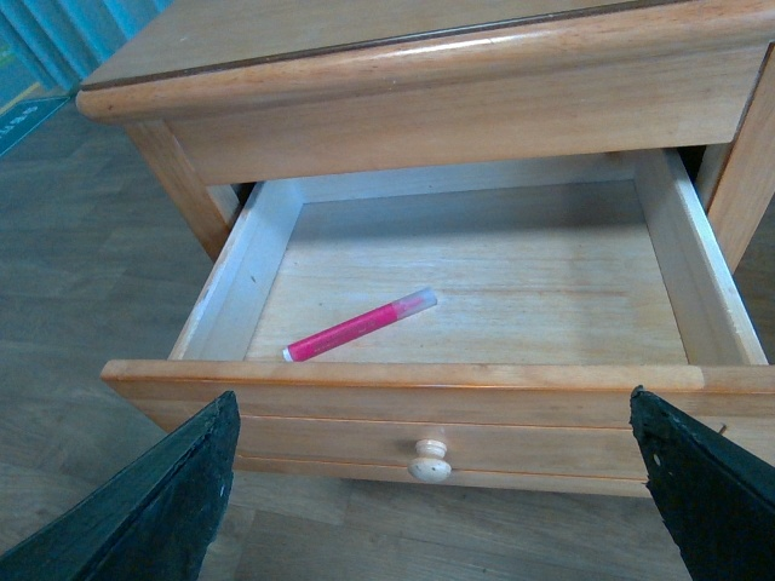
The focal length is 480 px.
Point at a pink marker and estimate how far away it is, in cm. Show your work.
Location: (361, 324)
Edges: (283, 358), (435, 294)
Size in the image = √((435 - 283)² + (358 - 294)²) = 165 px
Physical size ≈ 13.2 cm
Depth = focal length · physical size / size in the image = 480 · 13.2 / 165 = 38.4 cm
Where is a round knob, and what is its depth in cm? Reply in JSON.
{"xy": [429, 458], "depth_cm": 27.4}
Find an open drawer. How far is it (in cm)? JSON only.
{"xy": [510, 377], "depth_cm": 22.6}
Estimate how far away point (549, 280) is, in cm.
38.9
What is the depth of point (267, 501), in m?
0.634
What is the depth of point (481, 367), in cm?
23.2
